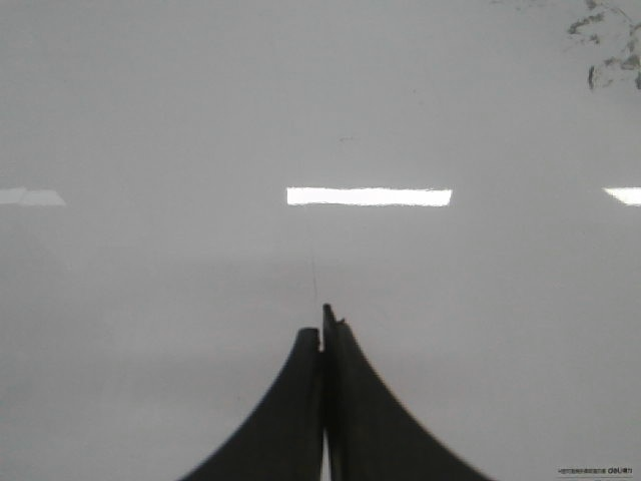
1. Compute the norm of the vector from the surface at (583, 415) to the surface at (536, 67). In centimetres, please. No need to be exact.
about 22 centimetres
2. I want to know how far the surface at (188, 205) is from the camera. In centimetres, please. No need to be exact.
about 32 centimetres
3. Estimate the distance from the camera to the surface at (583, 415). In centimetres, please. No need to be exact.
about 31 centimetres
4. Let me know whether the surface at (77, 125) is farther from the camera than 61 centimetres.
no
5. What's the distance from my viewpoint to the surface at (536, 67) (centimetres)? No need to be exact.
about 31 centimetres
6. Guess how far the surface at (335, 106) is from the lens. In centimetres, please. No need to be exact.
about 32 centimetres
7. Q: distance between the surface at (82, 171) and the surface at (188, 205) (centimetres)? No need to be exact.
about 7 centimetres
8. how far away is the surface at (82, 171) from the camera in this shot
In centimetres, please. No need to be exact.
about 32 centimetres
